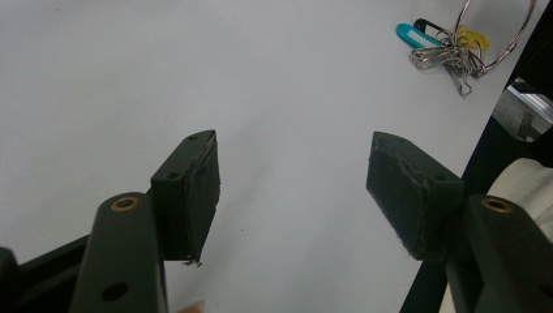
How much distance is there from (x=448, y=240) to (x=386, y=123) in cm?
14.9

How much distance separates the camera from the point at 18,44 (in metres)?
0.157

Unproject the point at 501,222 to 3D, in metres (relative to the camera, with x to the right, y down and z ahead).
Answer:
(0.053, 0.016, 0.066)

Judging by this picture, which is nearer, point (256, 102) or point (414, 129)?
point (256, 102)

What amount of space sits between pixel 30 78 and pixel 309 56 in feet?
0.575

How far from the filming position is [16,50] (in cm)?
15.5

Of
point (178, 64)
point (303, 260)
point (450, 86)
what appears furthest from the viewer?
point (450, 86)

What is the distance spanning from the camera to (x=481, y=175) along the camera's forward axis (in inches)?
12.46

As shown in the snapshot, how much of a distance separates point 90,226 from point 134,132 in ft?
0.175

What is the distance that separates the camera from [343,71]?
22.1 centimetres

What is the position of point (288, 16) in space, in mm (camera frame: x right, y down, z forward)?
(11, -112, 226)

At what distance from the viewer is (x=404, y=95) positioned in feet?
0.759

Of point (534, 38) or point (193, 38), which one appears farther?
point (534, 38)

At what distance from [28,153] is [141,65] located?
2.99 inches

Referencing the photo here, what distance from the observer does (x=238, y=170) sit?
166 millimetres

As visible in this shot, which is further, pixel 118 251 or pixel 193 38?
pixel 193 38

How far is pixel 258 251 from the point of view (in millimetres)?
153

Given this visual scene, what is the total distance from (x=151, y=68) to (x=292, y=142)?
100 millimetres

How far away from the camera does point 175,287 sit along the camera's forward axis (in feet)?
0.443

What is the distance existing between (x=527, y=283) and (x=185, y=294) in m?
0.130

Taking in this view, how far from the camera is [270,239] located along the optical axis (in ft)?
0.515

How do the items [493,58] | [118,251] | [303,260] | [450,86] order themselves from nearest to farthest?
[118,251]
[303,260]
[450,86]
[493,58]

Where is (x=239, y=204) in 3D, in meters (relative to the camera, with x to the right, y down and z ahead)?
(-0.020, 0.027, 0.159)
